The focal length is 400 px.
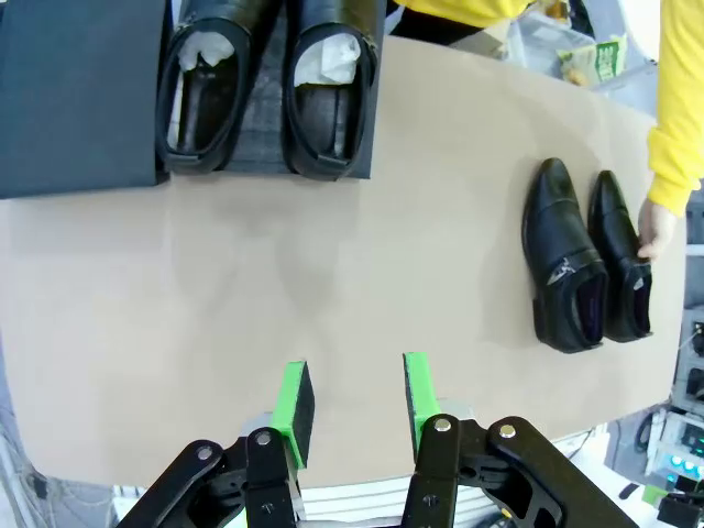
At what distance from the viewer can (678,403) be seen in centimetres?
188.5

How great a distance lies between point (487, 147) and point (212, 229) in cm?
37.1

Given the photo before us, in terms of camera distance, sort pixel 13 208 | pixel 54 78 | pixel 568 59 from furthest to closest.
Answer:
pixel 568 59
pixel 13 208
pixel 54 78

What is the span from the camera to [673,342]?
0.655 metres

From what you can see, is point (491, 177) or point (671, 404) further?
point (671, 404)

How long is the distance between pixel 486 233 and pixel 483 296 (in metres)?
0.084

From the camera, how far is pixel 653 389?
64.4 cm

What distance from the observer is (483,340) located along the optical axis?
524 millimetres

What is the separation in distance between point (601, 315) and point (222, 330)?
49.2cm

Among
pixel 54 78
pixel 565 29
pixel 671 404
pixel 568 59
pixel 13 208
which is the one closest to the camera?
pixel 54 78

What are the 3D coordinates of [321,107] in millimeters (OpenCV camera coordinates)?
(-34, -160, 368)

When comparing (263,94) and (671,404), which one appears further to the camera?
(671,404)

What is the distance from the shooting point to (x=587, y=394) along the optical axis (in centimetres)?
58.6

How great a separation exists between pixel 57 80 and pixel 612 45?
194.3 centimetres

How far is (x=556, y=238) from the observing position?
0.487 metres

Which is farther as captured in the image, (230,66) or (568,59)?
(568,59)

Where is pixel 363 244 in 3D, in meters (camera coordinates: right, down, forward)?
(0.009, -0.031, 0.475)

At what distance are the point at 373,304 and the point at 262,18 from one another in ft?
1.106

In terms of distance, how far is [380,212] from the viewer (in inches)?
18.83

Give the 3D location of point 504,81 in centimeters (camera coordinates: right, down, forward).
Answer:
(21.6, -27.6, 51.3)

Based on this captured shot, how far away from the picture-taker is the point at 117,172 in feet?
1.124

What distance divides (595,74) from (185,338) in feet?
6.015

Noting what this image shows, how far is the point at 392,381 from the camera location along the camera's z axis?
493 millimetres
